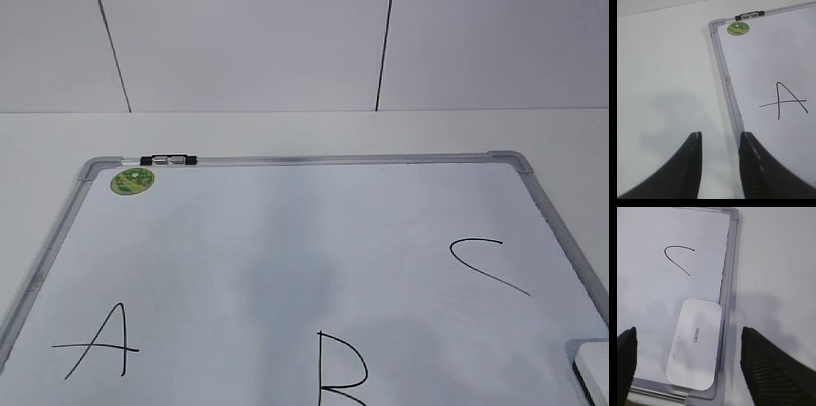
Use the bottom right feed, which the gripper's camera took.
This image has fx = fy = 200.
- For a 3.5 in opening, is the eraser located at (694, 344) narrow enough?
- Yes.
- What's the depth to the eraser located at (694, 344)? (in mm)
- Approximately 273 mm.
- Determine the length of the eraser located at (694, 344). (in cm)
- Approximately 13.0 cm.
